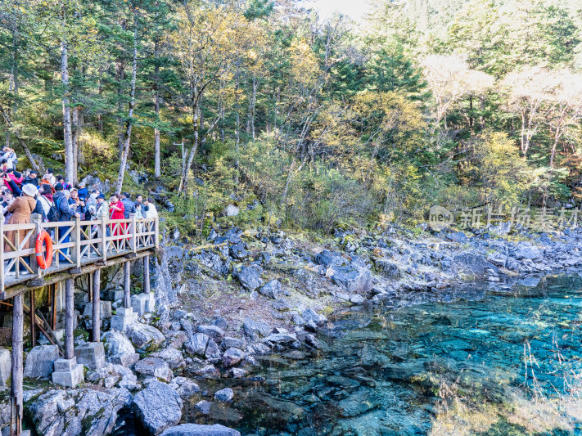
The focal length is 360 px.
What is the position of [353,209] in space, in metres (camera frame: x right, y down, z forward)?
(4.53, -0.60, 26.20)

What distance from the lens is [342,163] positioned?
28284 millimetres

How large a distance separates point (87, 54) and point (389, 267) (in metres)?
18.9

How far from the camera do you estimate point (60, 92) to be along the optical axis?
1480 centimetres

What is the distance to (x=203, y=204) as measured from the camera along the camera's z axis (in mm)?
19275

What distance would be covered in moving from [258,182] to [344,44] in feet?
52.2

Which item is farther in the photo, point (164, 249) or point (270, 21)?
point (270, 21)

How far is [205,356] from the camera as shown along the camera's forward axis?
11.1m

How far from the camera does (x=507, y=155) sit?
36.3 meters

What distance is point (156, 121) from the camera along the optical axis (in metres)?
18.6

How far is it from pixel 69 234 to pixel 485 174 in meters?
36.3

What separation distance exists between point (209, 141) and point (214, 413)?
23.3m

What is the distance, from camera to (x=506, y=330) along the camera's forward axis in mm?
14895

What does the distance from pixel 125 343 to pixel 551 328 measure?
1629 cm

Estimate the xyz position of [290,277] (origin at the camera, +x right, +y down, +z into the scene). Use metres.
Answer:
(-0.05, 3.02, 18.07)

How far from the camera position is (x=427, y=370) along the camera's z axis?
36.2 ft

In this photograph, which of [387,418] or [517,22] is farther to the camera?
[517,22]

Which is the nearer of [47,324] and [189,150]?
[47,324]

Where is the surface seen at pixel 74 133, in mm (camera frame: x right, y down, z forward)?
(-12350, -4800, 20075)

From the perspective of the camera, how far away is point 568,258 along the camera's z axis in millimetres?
31190

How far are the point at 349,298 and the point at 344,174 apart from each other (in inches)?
439

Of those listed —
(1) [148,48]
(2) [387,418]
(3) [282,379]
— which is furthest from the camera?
(1) [148,48]

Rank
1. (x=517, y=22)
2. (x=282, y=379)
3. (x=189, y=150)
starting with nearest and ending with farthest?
1. (x=282, y=379)
2. (x=189, y=150)
3. (x=517, y=22)
